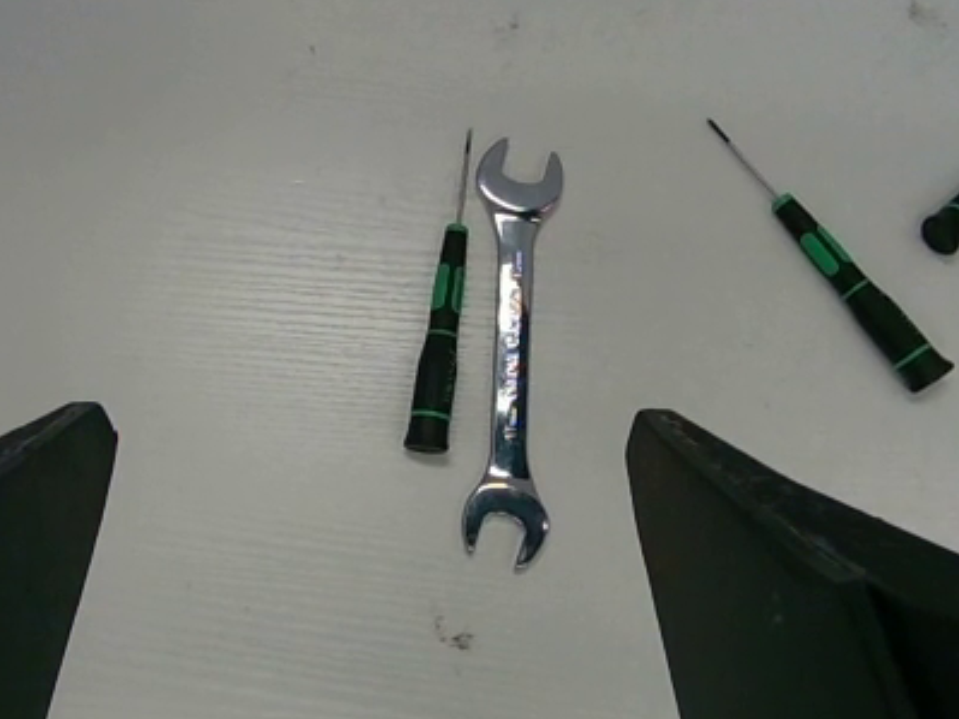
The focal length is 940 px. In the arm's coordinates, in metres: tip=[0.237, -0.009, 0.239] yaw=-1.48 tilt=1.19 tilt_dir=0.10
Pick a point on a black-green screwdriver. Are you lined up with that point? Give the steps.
Black-green screwdriver: pixel (436, 342)
Spot straight below the gripper: (393, 540)
Offset right in the picture: about 0.017 m
Offset up in the picture: about 0.077 m
Picture right, in the arm's axes = (cos(yaw), sin(yaw)) = (cos(-1.48), sin(-1.48)) = (0.091, -0.996)
Picture up, in the arm's axes = (-sin(yaw), cos(yaw)) = (0.996, 0.091)
Move = offset right * picture right + offset up * picture up = 0.017 * (0.091, -0.996) + 0.077 * (0.996, 0.091) = (0.078, -0.010) m
Target = tip + move = (0.237, -0.009) + (0.078, -0.010) = (0.315, -0.019) m
Distance to move = sqrt(0.078^2 + (-0.010)^2) = 0.079 m
Lined up (within 0.02 m)? 0.079 >= 0.02, so no
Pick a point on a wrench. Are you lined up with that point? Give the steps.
Wrench: pixel (508, 349)
Spot straight below the gripper: (393, 540)
Offset right in the picture: about 0.047 m
Offset up in the picture: about 0.077 m
Picture right, in the arm's axes = (cos(yaw), sin(yaw)) = (cos(-1.48), sin(-1.48)) = (0.091, -0.996)
Picture up, in the arm's axes = (-sin(yaw), cos(yaw)) = (0.996, 0.091)
Move = offset right * picture right + offset up * picture up = 0.047 * (0.091, -0.996) + 0.077 * (0.996, 0.091) = (0.081, -0.040) m
Target = tip + move = (0.237, -0.009) + (0.081, -0.040) = (0.318, -0.049) m
Distance to move = sqrt(0.081^2 + (-0.040)^2) = 0.090 m
Lined up (within 0.02 m)? 0.090 >= 0.02, so no
